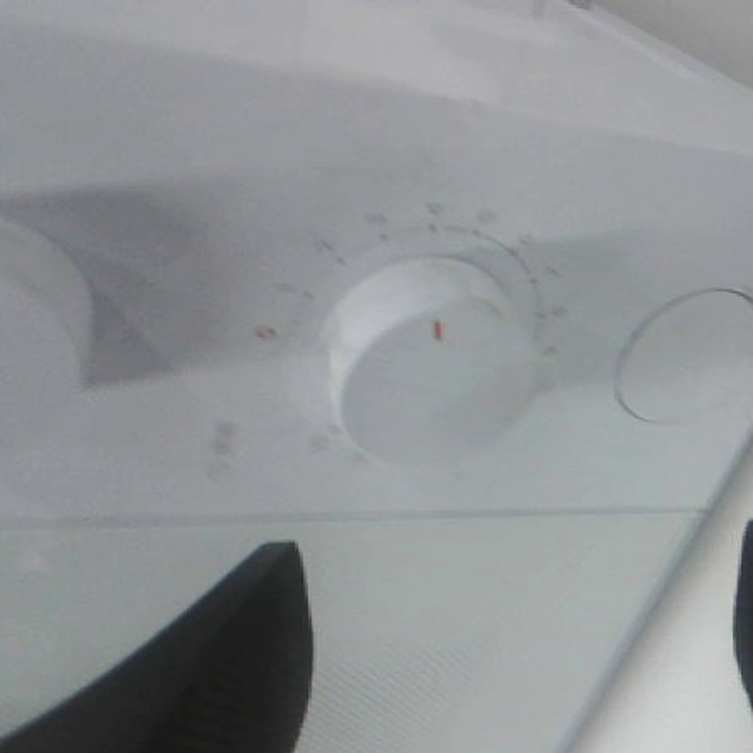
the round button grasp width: 3.6 cm
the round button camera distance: 18.5 cm
